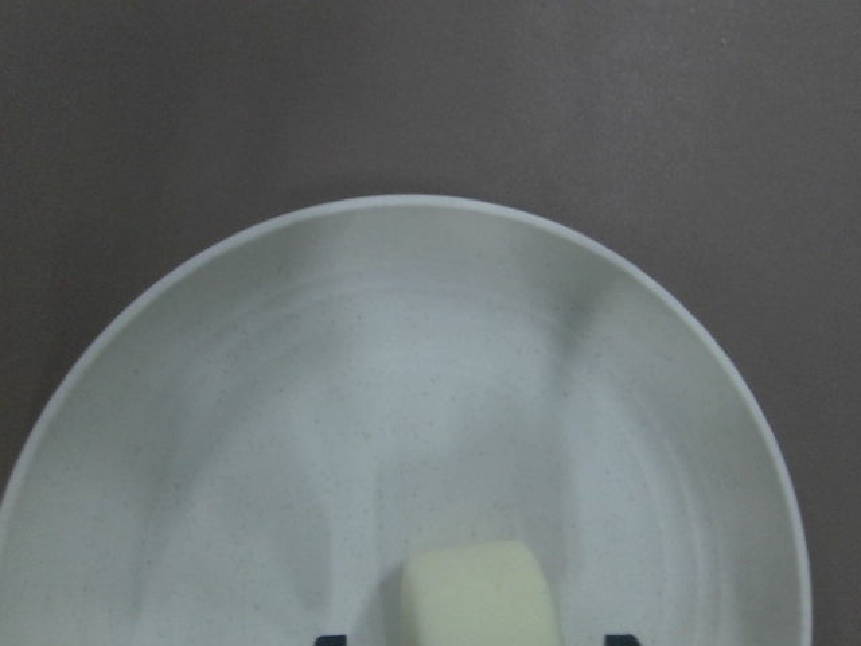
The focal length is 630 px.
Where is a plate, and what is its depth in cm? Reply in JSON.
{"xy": [405, 377], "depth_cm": 17.7}
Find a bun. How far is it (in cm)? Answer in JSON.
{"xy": [478, 591], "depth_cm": 15.7}
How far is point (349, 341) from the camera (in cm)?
17.5
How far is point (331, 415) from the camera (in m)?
0.174
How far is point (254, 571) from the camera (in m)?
0.168
